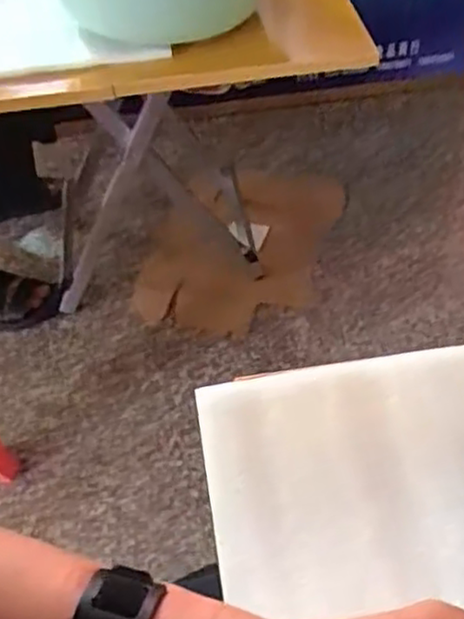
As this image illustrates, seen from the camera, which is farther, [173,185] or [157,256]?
[173,185]

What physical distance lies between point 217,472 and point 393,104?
4.552 ft

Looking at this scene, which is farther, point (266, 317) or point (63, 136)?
point (63, 136)

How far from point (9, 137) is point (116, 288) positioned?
1.243ft

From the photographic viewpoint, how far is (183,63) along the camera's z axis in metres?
0.79

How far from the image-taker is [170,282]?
1268 mm

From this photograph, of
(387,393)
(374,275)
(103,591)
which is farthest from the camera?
(374,275)

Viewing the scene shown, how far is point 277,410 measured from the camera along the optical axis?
0.42 meters

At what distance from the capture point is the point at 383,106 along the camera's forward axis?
160.8 centimetres

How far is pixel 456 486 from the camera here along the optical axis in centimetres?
38.8

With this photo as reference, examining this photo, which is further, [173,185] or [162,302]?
[173,185]

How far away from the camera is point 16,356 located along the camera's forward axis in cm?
117.5

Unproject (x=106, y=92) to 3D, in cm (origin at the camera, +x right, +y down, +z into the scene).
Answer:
(-13.7, -23.5, 76.8)

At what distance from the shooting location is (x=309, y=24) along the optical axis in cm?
102.1

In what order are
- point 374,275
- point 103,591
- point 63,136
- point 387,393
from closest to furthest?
point 103,591 → point 387,393 → point 374,275 → point 63,136

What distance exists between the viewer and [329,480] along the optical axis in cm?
39.7

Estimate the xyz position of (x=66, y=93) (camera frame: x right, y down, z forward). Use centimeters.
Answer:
(-17.8, -23.1, 75.8)

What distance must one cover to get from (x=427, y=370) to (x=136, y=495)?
63.6 cm

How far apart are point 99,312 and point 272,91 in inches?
27.08

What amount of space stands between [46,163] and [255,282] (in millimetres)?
525

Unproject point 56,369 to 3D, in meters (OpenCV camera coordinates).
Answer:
(-0.298, 0.104, 1.160)

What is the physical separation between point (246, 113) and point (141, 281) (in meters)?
0.59

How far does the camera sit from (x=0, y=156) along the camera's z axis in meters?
1.41
